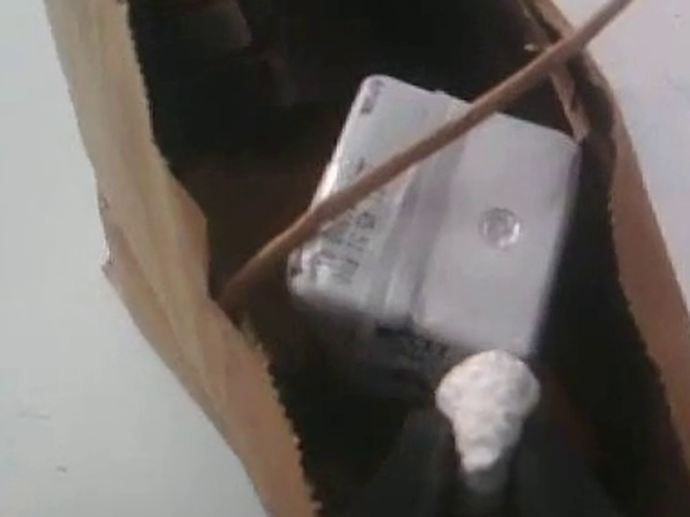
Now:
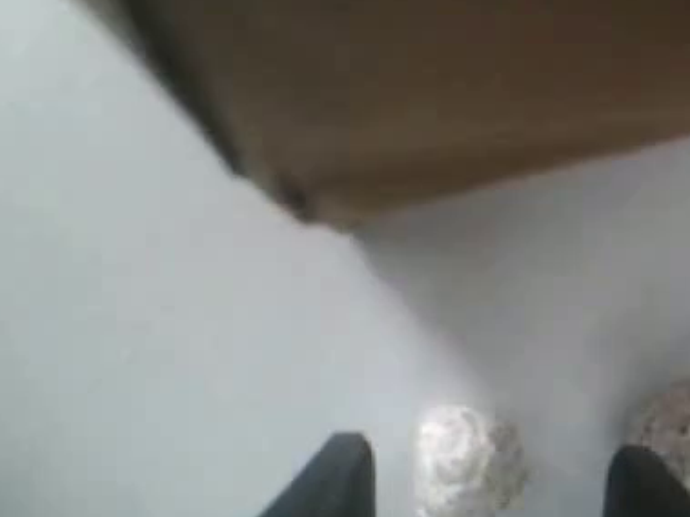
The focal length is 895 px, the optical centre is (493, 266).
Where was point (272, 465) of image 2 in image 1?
out of view
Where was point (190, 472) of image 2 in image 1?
out of view
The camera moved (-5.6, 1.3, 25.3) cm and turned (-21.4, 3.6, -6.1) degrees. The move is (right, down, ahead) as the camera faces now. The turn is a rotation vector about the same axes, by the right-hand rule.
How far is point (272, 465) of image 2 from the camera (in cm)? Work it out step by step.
In image 1: out of view, so can't triangulate
Depth ≈ 13.4 cm
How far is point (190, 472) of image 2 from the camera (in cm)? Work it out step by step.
In image 1: out of view, so can't triangulate
Depth ≈ 13.2 cm
